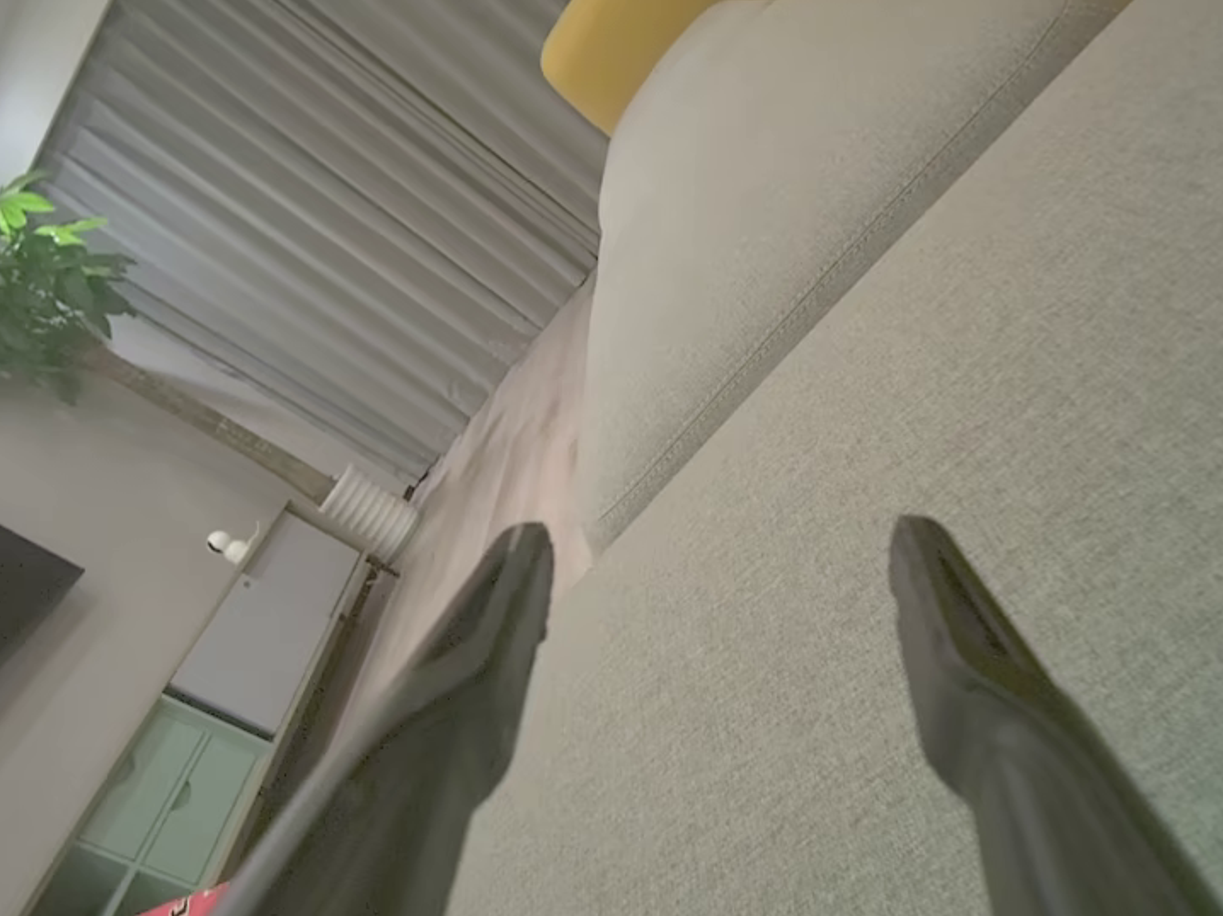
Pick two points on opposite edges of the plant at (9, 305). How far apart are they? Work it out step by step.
True size ≈ 72.7 cm
Opposite edges: (9, 183), (9, 383)
Size in pixels = 383 - 183 = 200 px
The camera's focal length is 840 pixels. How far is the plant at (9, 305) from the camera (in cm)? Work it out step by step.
Distance = focal length * true size / size in pixels = 840 * 72.7 / 200 = 305.3 cm
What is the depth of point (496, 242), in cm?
375.3
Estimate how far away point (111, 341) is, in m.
3.444
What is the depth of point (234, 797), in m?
2.198
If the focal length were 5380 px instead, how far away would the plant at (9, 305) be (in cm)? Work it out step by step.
Distance = focal length * true size / size in pixels = 5380 * 72.7 / 200 = 1955.6 cm
